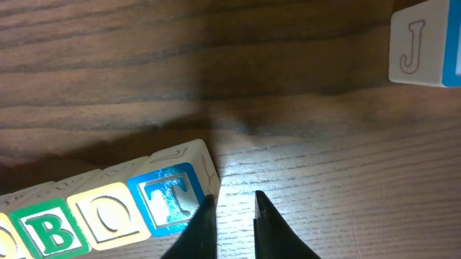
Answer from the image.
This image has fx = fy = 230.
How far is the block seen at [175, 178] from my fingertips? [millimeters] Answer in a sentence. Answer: The separation between the fingertips and the block seen at [175, 178] measures 26 millimeters.
